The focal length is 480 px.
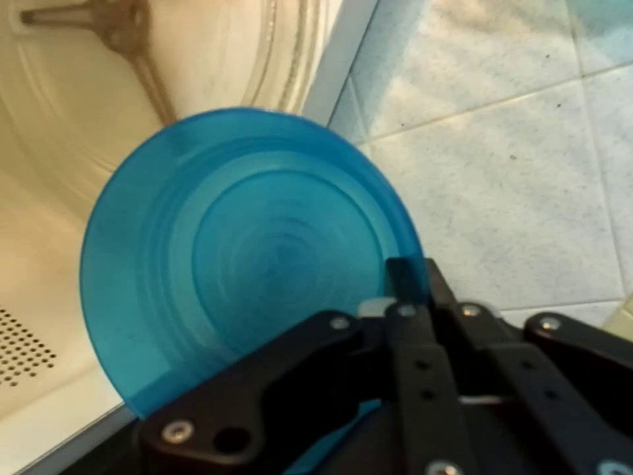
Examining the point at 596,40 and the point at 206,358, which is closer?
the point at 206,358

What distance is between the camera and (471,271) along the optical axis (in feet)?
0.88

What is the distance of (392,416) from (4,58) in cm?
35.8

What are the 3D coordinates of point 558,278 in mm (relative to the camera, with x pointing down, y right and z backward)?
(21, 124, -247)

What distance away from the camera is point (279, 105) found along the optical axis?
0.788 feet

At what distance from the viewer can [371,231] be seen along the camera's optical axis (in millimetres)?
174

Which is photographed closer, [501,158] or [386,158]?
[501,158]

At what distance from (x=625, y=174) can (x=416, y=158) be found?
9.9cm

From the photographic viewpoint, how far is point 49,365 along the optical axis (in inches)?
10.35

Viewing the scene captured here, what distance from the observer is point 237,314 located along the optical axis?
18.9cm

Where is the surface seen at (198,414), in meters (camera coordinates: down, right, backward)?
(0.033, -0.022, -0.089)

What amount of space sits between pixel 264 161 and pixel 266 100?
88 mm

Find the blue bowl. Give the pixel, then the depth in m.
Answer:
[264, 253], 0.184 m

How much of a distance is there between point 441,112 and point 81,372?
0.769 feet

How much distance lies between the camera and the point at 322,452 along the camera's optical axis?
0.12m

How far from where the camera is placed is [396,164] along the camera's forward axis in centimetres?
27.1

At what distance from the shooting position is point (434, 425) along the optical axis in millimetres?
78

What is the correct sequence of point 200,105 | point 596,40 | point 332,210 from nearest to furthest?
point 332,210 < point 596,40 < point 200,105
